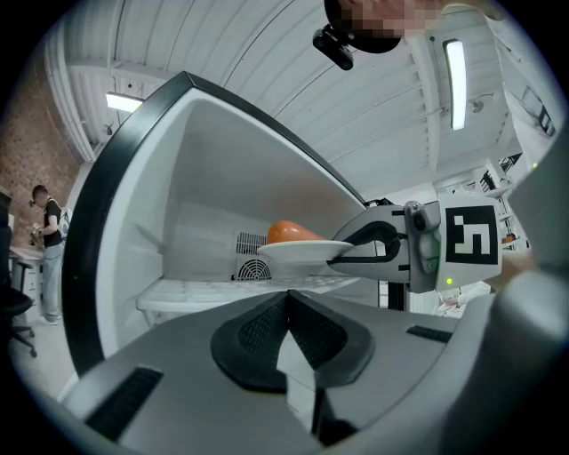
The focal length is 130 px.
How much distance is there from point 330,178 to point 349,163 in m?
2.619

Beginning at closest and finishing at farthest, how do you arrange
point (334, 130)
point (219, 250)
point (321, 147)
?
point (219, 250) → point (334, 130) → point (321, 147)

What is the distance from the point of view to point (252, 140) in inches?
4.78

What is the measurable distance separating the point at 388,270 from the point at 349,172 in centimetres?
293.4

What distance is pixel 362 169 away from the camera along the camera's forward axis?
2.385 metres

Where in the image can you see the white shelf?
(205,289)

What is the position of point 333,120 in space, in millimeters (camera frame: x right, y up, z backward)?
(644, 1421, -1466)

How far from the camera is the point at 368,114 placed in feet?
4.210

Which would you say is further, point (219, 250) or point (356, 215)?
point (356, 215)

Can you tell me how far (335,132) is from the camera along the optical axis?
65.25 inches

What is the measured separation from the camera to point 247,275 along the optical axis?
269 mm

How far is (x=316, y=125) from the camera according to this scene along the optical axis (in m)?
1.573

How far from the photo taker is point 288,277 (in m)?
0.338

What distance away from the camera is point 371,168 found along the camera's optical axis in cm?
231.7

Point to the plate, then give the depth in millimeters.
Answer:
(298, 251), 145 millimeters

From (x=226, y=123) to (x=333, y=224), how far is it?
294mm

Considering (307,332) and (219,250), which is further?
(219,250)

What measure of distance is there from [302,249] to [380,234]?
0.114 meters

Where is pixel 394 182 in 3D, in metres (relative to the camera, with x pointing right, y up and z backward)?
(2.504, 1.010, -2.522)
